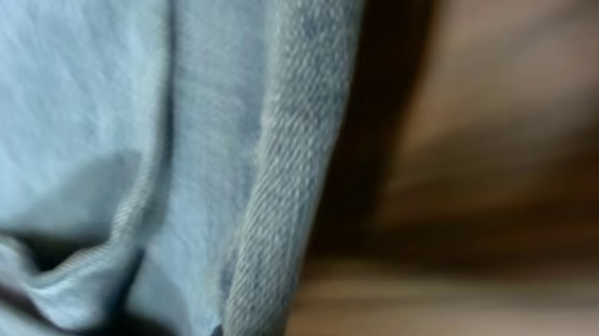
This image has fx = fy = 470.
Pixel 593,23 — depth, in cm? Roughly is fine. 7 cm
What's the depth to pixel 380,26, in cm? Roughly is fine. 8 cm
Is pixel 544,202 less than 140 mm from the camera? yes
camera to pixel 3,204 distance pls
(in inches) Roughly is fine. 6 in
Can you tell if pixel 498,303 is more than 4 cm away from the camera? yes
